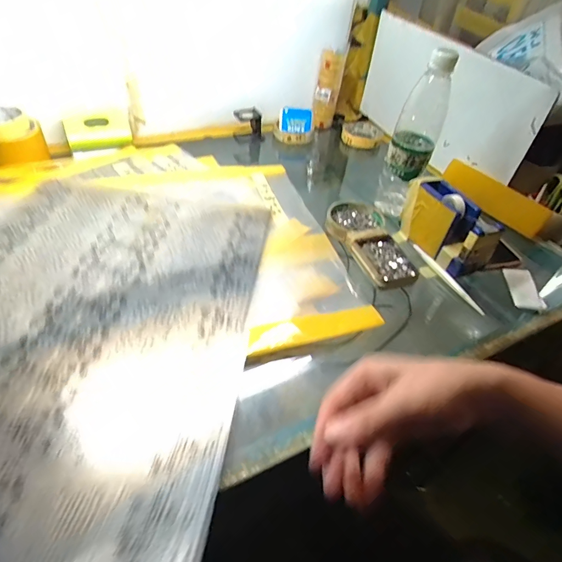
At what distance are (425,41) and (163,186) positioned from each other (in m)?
0.535

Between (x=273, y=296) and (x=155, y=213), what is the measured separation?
222 mm

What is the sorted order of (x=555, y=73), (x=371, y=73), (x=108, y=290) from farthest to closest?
(x=371, y=73), (x=555, y=73), (x=108, y=290)

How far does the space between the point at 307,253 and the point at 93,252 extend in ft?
0.872

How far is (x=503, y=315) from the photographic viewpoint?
0.708 meters

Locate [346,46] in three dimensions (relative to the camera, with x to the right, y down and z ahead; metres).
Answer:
(0.136, -0.490, 0.802)

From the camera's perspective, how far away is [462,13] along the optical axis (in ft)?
2.807

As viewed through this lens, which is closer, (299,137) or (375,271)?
(375,271)

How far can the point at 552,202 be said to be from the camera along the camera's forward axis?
25.96 inches

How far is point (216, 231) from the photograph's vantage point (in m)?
0.519

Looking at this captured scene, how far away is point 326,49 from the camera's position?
78.4 cm

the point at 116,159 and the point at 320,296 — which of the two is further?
the point at 116,159

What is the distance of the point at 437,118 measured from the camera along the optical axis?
0.537 meters

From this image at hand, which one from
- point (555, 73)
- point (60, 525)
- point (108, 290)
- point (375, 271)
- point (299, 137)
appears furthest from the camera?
point (299, 137)

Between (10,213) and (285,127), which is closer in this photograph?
(10,213)

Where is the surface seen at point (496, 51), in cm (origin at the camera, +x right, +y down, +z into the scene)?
(39.6, -42.2, 70.5)

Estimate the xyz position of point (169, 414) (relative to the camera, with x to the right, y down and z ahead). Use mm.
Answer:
(-95, 113, 326)

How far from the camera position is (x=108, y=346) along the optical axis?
1.211 feet

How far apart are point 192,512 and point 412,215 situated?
46.0 cm

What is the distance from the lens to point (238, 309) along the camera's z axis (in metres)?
0.418

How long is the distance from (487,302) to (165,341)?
0.613 meters

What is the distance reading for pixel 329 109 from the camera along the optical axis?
2.789ft

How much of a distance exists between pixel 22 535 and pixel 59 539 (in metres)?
0.026
